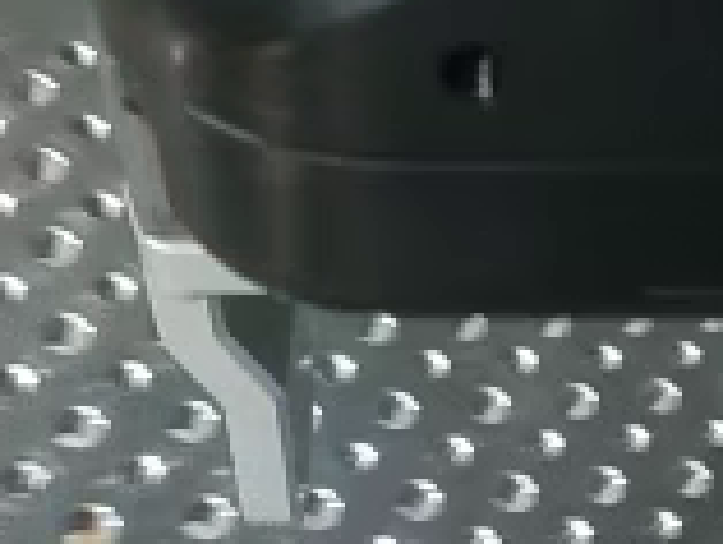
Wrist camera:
Query: I want to know how far the surface at x=564, y=394 is from the surface at x=6, y=440. Roughly is fine. Tell me briefly.
Result: Just about 4 inches.
Query: What's the depth of the surface at x=352, y=338 in this frame? Roughly is fine. Tell me briefly.
Result: Roughly 11 inches from the viewpoint.
Query: Check whether the distance from the camera to the surface at x=6, y=440 exceeds 20 inches. Write 1 for yes and 0 for no.
Result: 0
Query: the depth at the surface at x=504, y=509? Roughly is fine. Tell me briefly.
Result: Roughly 10 inches from the viewpoint.
